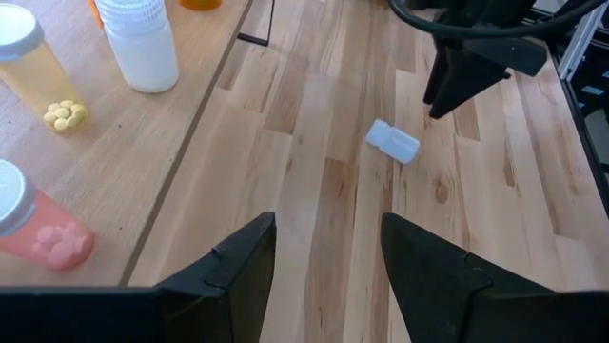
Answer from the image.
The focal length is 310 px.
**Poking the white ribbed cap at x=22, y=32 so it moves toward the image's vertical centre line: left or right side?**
left

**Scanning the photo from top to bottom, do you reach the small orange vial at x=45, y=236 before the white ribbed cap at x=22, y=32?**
no

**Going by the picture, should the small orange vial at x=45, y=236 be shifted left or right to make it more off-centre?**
left

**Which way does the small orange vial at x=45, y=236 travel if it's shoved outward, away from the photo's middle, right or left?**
left

